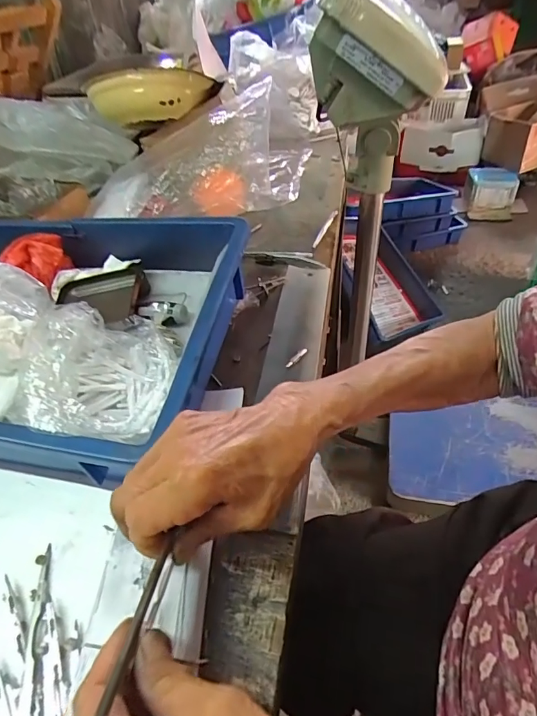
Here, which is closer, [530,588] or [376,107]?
[530,588]

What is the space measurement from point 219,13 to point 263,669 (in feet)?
6.764

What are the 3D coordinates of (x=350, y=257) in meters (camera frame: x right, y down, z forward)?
(0.289, -0.355, 1.602)

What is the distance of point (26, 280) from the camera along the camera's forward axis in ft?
1.409

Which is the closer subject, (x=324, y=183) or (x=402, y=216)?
(x=324, y=183)

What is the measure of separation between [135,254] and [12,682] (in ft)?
1.357

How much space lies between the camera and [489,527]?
0.398m

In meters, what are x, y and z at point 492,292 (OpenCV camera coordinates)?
(0.810, -0.239, 1.645)

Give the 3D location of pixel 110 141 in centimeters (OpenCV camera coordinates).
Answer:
(-26.0, -35.6, 74.7)

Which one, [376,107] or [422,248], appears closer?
[376,107]

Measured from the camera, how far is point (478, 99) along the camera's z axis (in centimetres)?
231.8

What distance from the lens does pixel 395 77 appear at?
0.504 metres

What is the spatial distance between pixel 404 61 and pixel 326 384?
436 millimetres

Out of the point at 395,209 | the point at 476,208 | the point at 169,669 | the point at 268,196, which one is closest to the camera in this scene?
the point at 169,669

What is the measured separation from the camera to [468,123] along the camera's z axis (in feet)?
7.494

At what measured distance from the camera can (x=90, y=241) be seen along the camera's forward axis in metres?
0.540

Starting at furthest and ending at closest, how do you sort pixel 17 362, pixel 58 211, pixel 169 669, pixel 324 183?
pixel 324 183
pixel 58 211
pixel 17 362
pixel 169 669

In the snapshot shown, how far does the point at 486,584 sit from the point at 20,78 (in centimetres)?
176.6

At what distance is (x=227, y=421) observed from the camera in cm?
25.4

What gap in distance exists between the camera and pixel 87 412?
1.219 feet

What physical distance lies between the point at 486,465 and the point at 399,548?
0.623 m

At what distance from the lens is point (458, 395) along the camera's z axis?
1.085ft

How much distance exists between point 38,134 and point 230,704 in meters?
0.843
